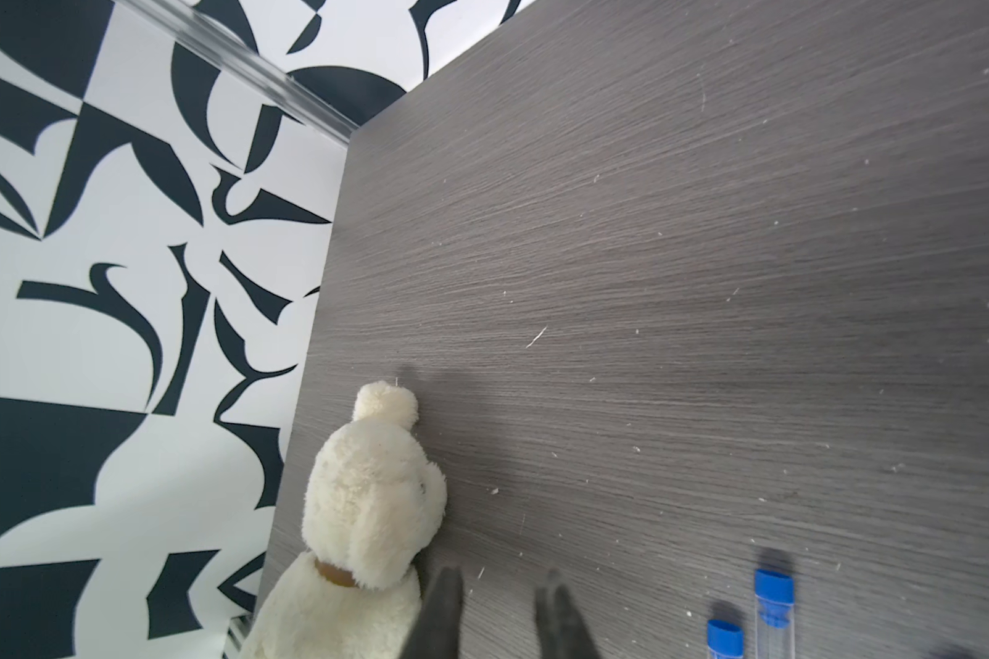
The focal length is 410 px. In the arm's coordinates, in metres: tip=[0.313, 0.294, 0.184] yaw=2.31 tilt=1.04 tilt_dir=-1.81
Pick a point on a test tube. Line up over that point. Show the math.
Test tube: pixel (775, 586)
Where the gripper would land: (742, 544)
Error right in the picture ≈ 0.014 m
Error up in the picture ≈ -0.014 m
Picture right, in the arm's axes = (cos(yaw), sin(yaw)) = (cos(2.31), sin(2.31)) = (-0.674, 0.739)
Picture up, in the arm's axes = (-sin(yaw), cos(yaw)) = (-0.739, -0.674)
Move = error right × picture right + error up × picture up = 0.014 × (-0.674, 0.739) + (-0.014) × (-0.739, -0.674) = (0.001, 0.020) m
Target = tip + move = (0.313, 0.294) + (0.001, 0.020) = (0.314, 0.314) m
Distance to move = √(0.001² + 0.020²) = 0.02002 m
Lined up to begin with (within 0.02 m)? 0.02002 ≥ 0.02, so no
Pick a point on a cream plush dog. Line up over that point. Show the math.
Cream plush dog: pixel (339, 612)
Where the gripper would land: (742, 544)
Error right in the picture ≈ -0.241 m
Error up in the picture ≈ -0.049 m
Picture right, in the arm's axes = (cos(yaw), sin(yaw)) = (cos(2.31), sin(2.31)) = (-0.674, 0.739)
Picture up, in the arm's axes = (-sin(yaw), cos(yaw)) = (-0.739, -0.674)
Move = error right × picture right + error up × picture up = -0.241 × (-0.674, 0.739) + (-0.049) × (-0.739, -0.674) = (0.199, -0.145) m
Target = tip + move = (0.313, 0.294) + (0.199, -0.145) = (0.512, 0.149) m
Distance to move = √(0.199² + (-0.145)²) = 0.246 m
Lined up to begin with (within 0.02 m)? 0.246 ≥ 0.02, so no
